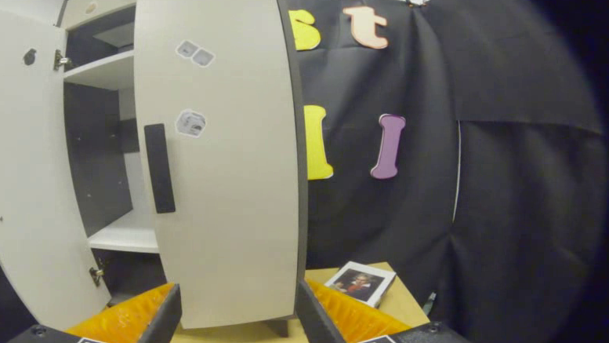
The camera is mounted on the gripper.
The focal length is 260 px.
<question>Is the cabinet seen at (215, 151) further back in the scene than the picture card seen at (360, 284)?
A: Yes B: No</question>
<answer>B</answer>
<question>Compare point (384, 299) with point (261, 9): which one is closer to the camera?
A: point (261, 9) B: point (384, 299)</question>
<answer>A</answer>
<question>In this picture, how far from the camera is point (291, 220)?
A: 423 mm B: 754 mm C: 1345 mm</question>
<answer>A</answer>
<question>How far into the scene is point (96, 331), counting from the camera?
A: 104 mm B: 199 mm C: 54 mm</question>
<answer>C</answer>
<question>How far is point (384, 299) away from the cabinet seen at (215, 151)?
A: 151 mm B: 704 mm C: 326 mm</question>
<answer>B</answer>
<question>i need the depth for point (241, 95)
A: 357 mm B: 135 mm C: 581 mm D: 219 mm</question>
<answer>A</answer>
